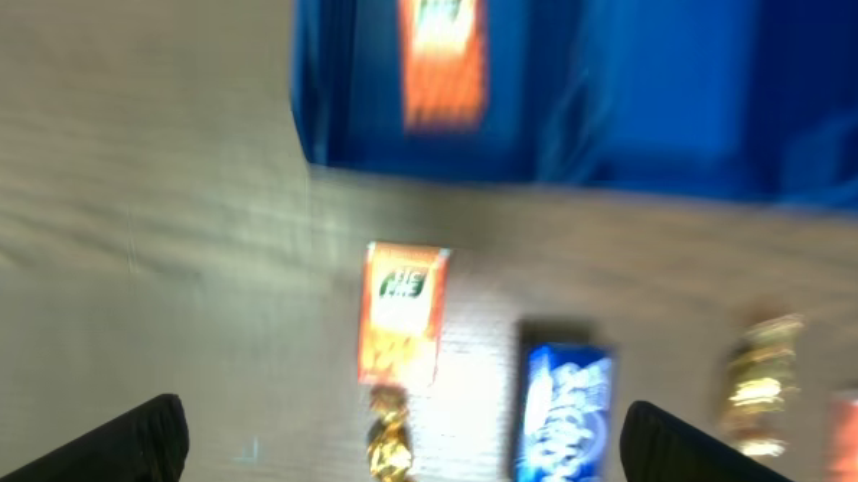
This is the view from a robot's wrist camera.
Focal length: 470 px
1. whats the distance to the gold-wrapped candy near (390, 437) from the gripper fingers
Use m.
0.153
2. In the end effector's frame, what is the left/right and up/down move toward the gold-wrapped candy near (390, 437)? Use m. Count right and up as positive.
[-0.009, -0.114]
